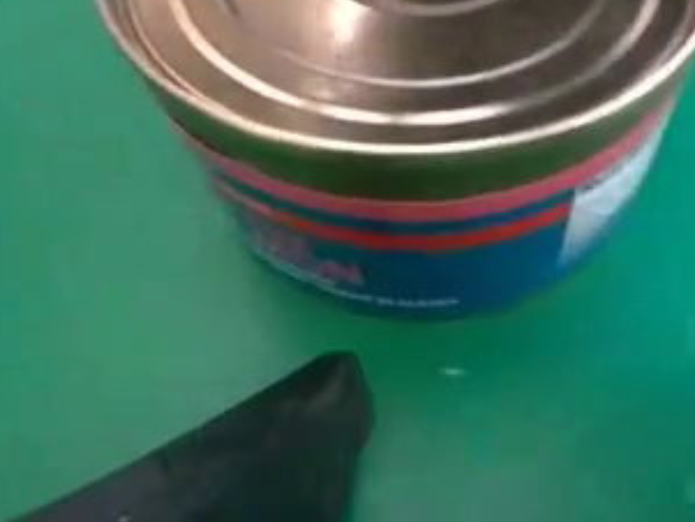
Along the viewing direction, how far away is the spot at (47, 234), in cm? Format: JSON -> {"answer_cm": 14}
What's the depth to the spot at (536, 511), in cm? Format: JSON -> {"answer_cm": 10}
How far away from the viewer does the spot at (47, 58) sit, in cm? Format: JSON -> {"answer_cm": 16}
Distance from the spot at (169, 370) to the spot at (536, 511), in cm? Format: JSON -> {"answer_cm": 6}
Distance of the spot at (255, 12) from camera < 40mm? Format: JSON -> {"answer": false}
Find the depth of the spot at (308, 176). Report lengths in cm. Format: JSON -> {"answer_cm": 9}
